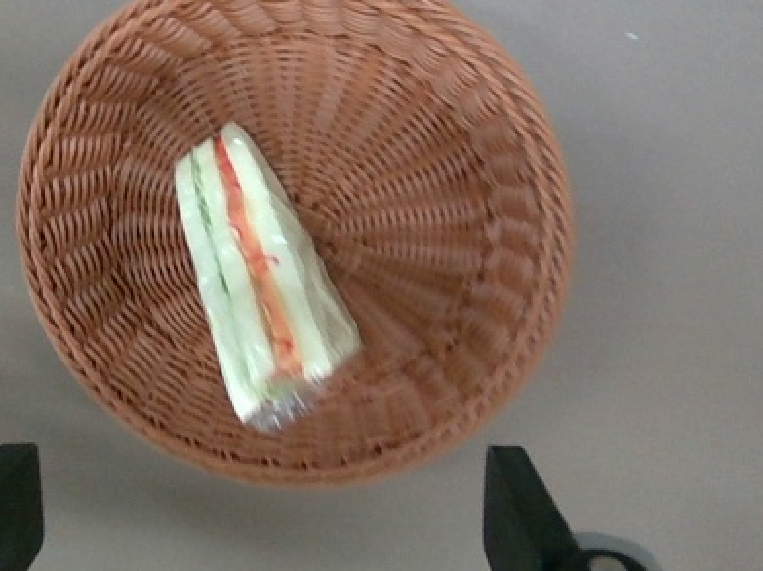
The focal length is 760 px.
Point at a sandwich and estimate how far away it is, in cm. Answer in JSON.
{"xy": [256, 281], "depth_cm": 36.5}
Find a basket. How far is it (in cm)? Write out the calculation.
Pixel: (455, 127)
Opposite edges: (16, 221), (570, 221)
Size in pixels = 570 - 16 = 554 px
True size ≈ 29.0 cm
Depth = focal length × true size / size in pixels = 760 × 29.0 / 554 = 39.8 cm
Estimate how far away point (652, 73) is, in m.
0.41
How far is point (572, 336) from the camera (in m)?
0.46
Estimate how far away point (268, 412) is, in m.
0.34
